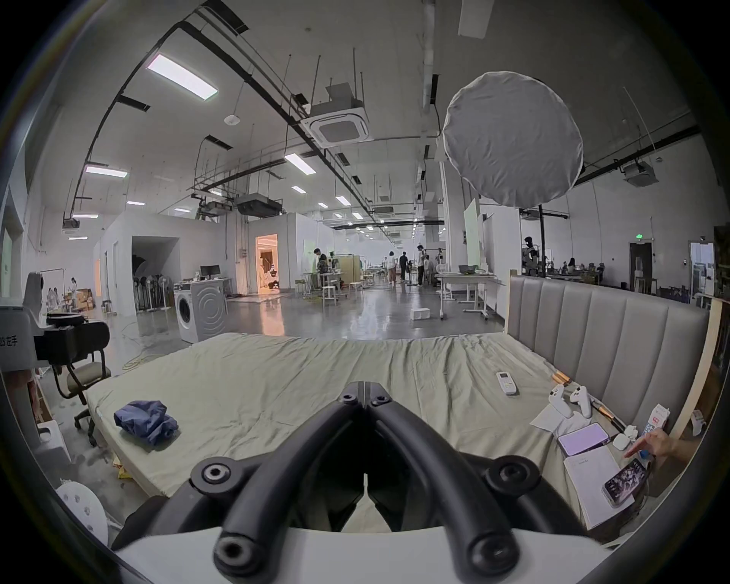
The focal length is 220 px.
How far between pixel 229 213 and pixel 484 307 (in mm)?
8843

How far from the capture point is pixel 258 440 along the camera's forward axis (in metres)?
0.428

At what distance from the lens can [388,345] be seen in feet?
3.698

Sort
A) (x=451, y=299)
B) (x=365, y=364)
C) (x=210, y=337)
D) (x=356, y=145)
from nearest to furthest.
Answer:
(x=365, y=364) → (x=210, y=337) → (x=451, y=299) → (x=356, y=145)

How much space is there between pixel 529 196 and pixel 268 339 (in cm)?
184.2

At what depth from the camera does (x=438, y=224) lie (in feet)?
24.363

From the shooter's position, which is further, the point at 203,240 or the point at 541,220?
the point at 203,240

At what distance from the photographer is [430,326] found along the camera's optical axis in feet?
10.241

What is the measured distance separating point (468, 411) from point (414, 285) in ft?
23.771

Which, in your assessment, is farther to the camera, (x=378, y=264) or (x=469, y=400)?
(x=378, y=264)

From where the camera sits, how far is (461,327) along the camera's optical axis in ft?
9.420

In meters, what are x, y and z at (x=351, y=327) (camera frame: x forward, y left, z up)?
(3.322, 0.208, -0.552)

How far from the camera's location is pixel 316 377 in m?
0.798

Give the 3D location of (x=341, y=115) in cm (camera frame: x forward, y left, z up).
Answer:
(258.2, 35.7, 270.9)

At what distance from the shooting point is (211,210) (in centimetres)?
620.8

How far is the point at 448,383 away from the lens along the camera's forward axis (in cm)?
69.3

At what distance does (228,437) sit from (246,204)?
25.144 ft

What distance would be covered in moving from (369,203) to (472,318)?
6.691 metres

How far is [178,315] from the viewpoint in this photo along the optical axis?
2.311 m

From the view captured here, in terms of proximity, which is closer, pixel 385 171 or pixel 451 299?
pixel 451 299

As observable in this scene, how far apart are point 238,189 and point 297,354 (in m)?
8.322

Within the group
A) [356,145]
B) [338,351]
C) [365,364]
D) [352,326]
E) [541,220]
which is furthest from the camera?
[356,145]

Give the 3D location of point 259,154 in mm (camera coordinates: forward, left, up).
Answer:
(5764, 3575, 4649)
